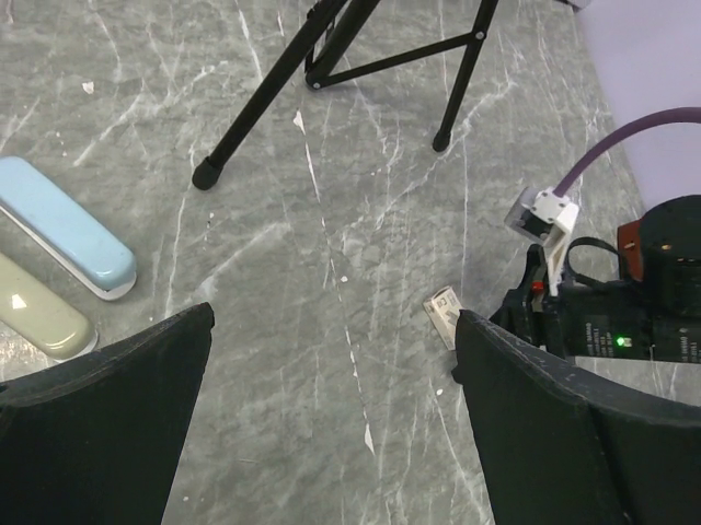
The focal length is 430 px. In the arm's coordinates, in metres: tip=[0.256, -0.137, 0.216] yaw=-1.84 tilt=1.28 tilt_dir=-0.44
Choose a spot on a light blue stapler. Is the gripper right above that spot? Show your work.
Light blue stapler: at (68, 228)
Where the gripper would land: (209, 370)
Gap right in the image ≈ -0.103 m
Gap up in the image ≈ 0.074 m
Image right, in the arm's axes = (cos(yaw), sin(yaw)) = (cos(-1.84), sin(-1.84)) = (-0.266, -0.964)
Image up, in the arm's axes = (-sin(yaw), cos(yaw)) = (0.964, -0.266)
Move = gap right · image right + gap up · image up = -0.103 · (-0.266, -0.964) + 0.074 · (0.964, -0.266) = (0.099, 0.080) m
Target = tip + move = (0.256, -0.137) + (0.099, 0.080) = (0.355, -0.057) m
Length of the move = √(0.099² + 0.080²) = 0.127 m
Lined up (within 0.02 m)? 0.127 ≥ 0.02, so no
